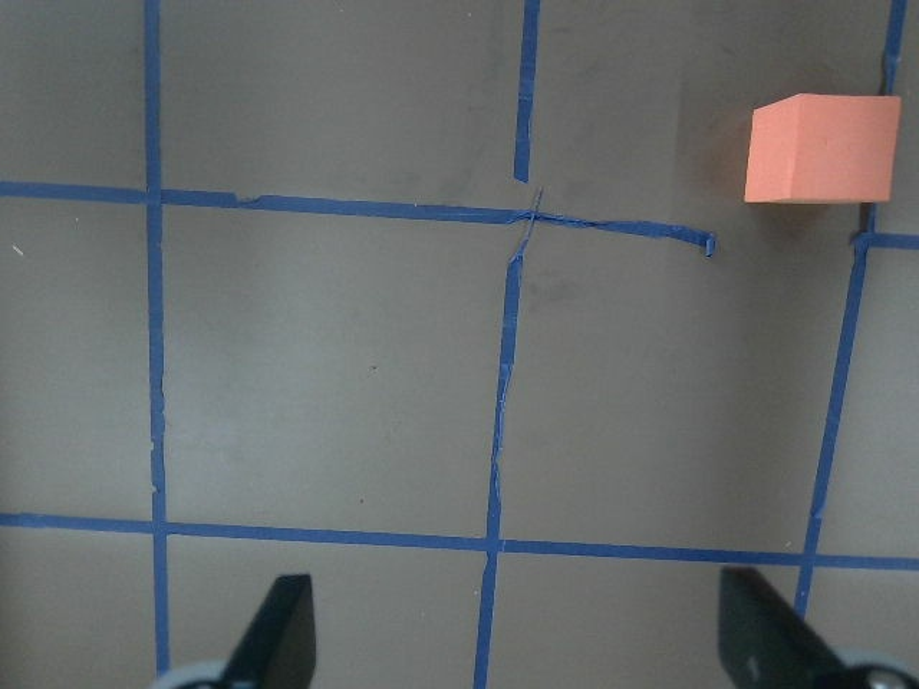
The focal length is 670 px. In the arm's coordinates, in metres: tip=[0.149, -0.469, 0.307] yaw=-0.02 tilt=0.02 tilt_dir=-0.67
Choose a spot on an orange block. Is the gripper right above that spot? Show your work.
Orange block: pixel (822, 150)
Where the gripper would land: (474, 377)
Gap right in the image ≈ 0.202 m
Gap up in the image ≈ 0.138 m
Image right, in the arm's axes = (cos(yaw), sin(yaw)) = (cos(-0.02), sin(-0.02)) = (1.000, -0.020)
Image up, in the arm's axes = (-sin(yaw), cos(yaw)) = (0.020, 1.000)
Move = gap right × image right + gap up × image up = 0.202 × (1.000, -0.020) + 0.138 × (0.020, 1.000) = (0.205, 0.134) m
Goal = tip + move = (0.149, -0.469) + (0.205, 0.134) = (0.354, -0.335) m
Length of the move = √(0.205² + 0.134²) = 0.245 m
Lined up (within 0.02 m)? 0.245 ≥ 0.02, so no
